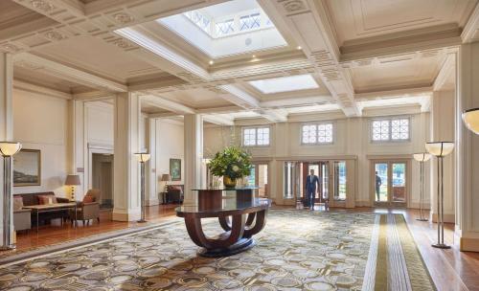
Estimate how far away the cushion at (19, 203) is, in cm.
806.2
